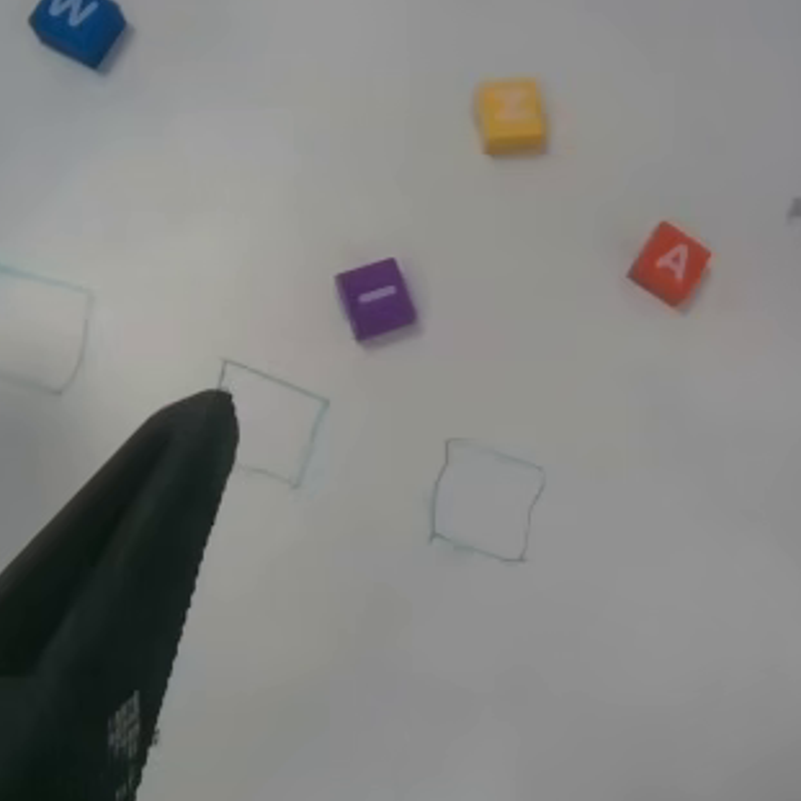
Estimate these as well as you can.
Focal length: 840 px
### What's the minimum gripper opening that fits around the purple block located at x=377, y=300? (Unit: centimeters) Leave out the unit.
3

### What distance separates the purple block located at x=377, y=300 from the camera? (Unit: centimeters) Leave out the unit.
39

